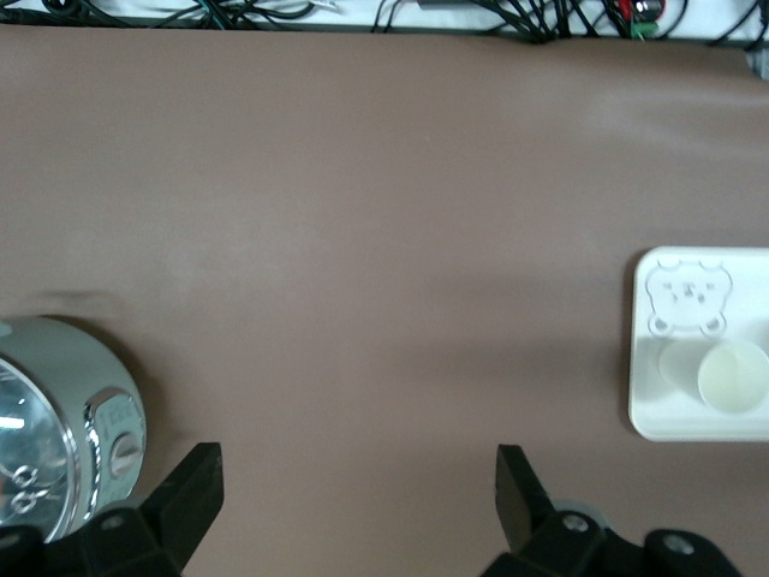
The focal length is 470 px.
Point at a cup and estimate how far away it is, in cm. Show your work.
Location: (725, 373)
Opposite edges: (712, 407), (714, 344)
Size in the image = √((714 - 712)² + (407 - 344)²) = 63 px
Physical size ≈ 6.3 cm
Depth = focal length · physical size / size in the image = 470 · 6.3 / 63 = 47.0 cm
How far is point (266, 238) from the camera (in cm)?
52.0
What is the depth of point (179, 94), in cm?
50.9
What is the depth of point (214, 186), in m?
0.515
